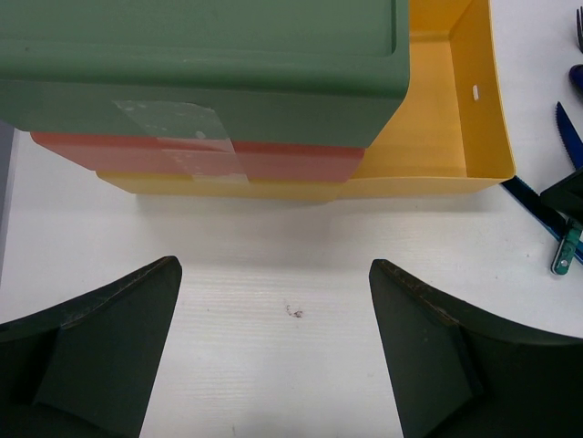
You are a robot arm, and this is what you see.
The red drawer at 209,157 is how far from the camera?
219 millimetres.
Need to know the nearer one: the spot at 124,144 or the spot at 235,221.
The spot at 124,144.
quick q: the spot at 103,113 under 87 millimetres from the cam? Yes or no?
No.
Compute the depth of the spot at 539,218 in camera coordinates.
346 millimetres.
